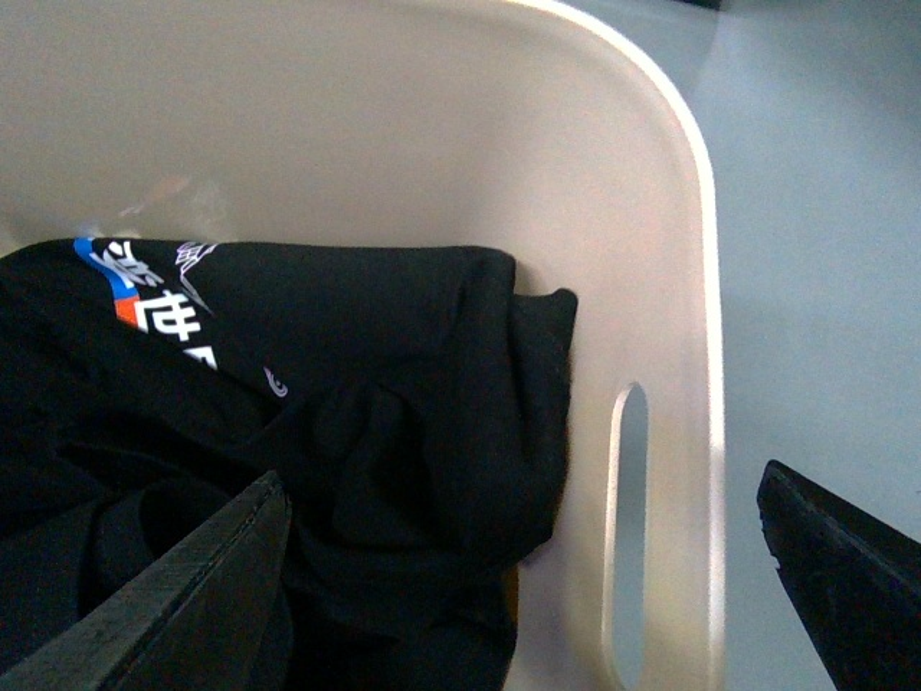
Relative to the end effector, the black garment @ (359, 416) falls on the left.
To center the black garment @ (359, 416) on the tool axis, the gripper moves 5.7 centimetres left and 9.4 centimetres down.
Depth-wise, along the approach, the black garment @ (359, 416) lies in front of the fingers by 14.6 centimetres.
